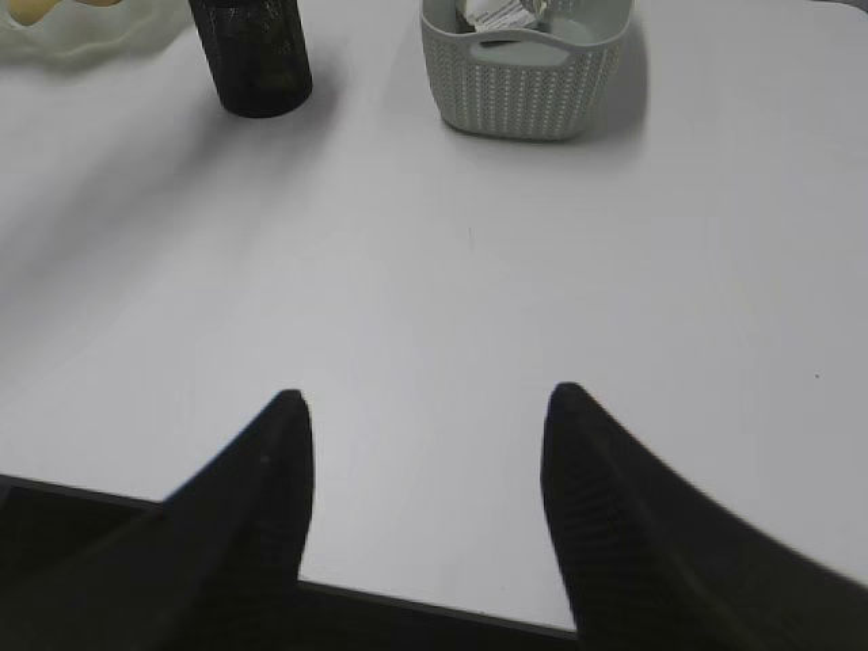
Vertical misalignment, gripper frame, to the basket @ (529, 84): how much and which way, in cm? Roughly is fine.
2 cm up
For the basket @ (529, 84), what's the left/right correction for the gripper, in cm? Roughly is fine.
8 cm right
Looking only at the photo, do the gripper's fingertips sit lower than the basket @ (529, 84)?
yes
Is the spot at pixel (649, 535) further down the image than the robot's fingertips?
yes
